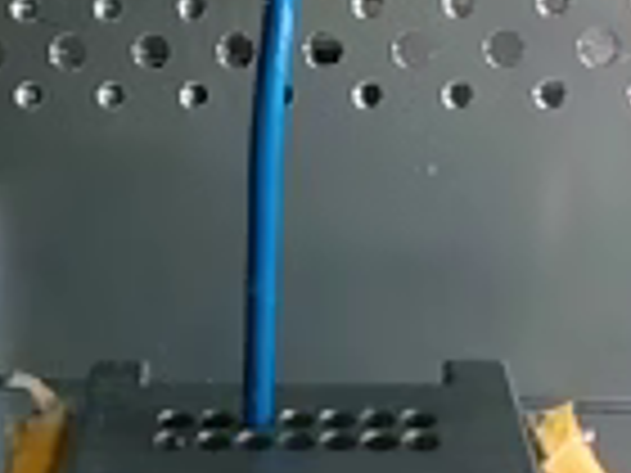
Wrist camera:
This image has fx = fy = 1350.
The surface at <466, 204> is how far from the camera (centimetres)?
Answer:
About 30.5 cm.
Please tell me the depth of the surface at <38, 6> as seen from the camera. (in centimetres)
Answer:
About 31.4 cm.
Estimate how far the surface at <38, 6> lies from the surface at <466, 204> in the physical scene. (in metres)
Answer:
About 0.109 m.
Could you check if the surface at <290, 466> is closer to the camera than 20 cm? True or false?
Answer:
True.
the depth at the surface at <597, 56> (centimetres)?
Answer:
About 29.8 cm.
